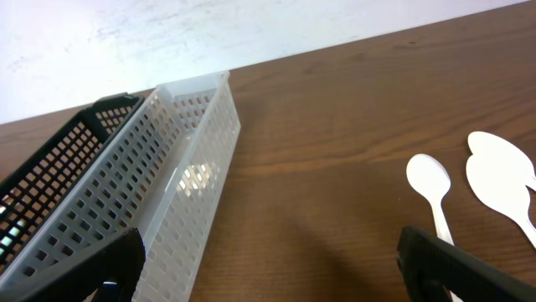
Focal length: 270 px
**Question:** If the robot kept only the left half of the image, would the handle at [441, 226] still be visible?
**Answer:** no

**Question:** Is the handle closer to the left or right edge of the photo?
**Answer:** right

